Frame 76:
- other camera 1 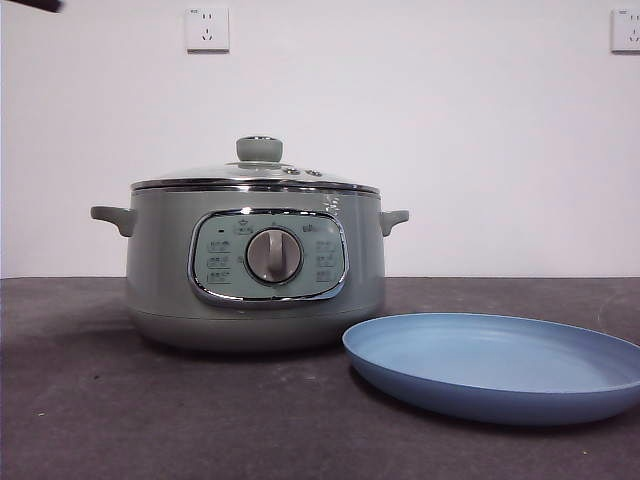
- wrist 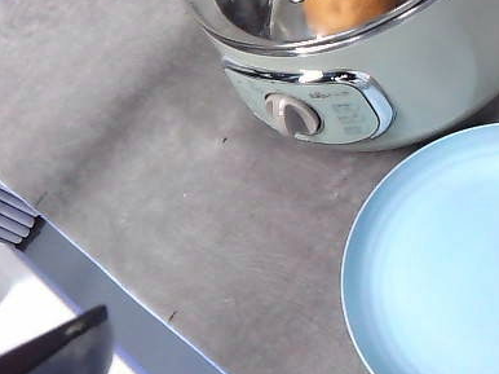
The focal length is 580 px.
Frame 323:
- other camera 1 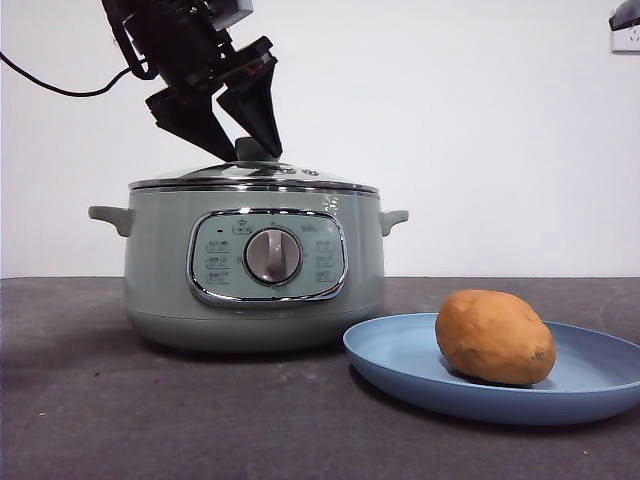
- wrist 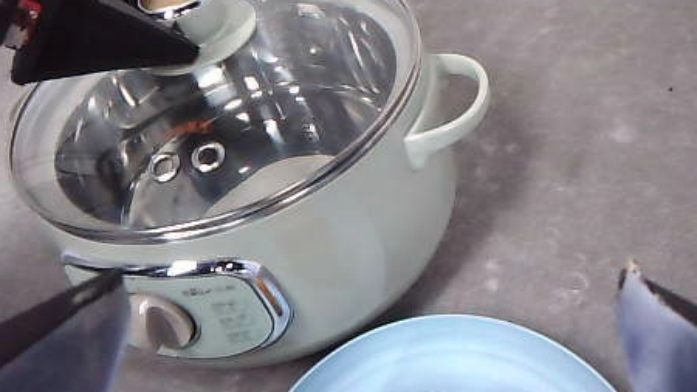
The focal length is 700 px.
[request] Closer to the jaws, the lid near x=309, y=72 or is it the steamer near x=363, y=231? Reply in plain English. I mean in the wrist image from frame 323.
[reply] The answer is the steamer.
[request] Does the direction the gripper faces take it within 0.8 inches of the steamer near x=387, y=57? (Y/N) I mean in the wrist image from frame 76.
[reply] N
